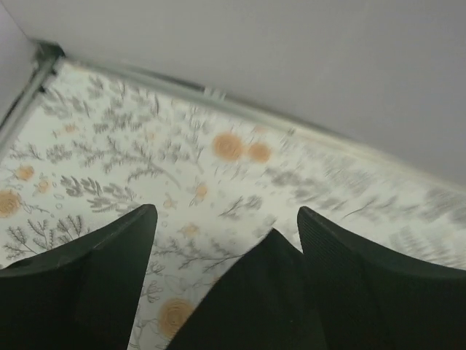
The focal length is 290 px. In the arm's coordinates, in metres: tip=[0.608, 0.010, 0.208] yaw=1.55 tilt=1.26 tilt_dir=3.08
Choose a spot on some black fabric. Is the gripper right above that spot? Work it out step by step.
Black fabric: at (258, 308)
Going straight down, the gripper lands at: (203, 254)
Error right in the image: about 0.059 m
Error up in the image: about -0.054 m
Image right, in the arm's axes = (cos(yaw), sin(yaw)) = (cos(1.55), sin(1.55)) = (0.021, 1.000)
Image up, in the arm's axes = (-sin(yaw), cos(yaw)) = (-1.000, 0.021)
Move = error right * image right + error up * image up = 0.059 * (0.021, 1.000) + (-0.054) * (-1.000, 0.021) = (0.055, 0.058) m
Target = tip + move = (0.608, 0.010) + (0.055, 0.058) = (0.663, 0.068) m
Distance to move = sqrt(0.055^2 + 0.058^2) = 0.080 m
Lined up (within 0.02 m)? 0.080 >= 0.02, so no
